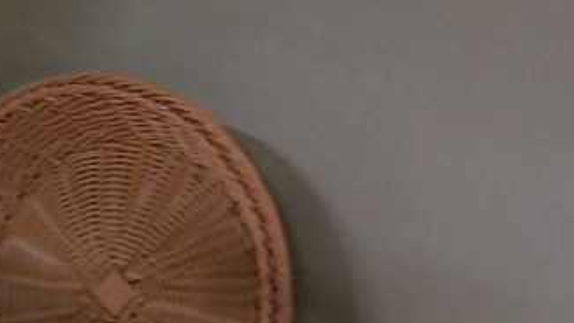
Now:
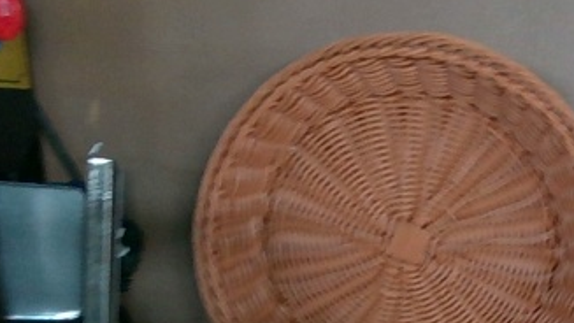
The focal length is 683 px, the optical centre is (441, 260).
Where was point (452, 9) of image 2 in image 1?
[243, 88]
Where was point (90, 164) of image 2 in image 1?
out of view
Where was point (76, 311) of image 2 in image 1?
out of view
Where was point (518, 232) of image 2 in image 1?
out of view
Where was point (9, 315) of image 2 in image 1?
out of view
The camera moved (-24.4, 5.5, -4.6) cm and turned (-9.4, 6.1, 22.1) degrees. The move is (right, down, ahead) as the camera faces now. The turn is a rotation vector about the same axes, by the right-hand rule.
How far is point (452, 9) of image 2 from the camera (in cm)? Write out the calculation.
Match in image 1: (243, 88)
Lens distortion: small
With the camera's turn undone = (243, 88) rotated by (9.4, -6.1, -22.1) degrees = (73, 67)
Shift in x = 73 − 452 = -379 px
Pixels from centre = 73 − 441 = -368 px
Depth = (focal length × move right − pixels from centre × move ahead) / shift = (683 × (-24.4) − (-368) × (-4.6)) / (-379) = (-16665.2 − 1692.8) / (-379) = -18358 / (-379) = 48.4 cm
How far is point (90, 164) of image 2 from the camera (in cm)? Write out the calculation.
Match in image 1: out of view, so can't triangulate
Estimated depth ≈ 43.4 cm
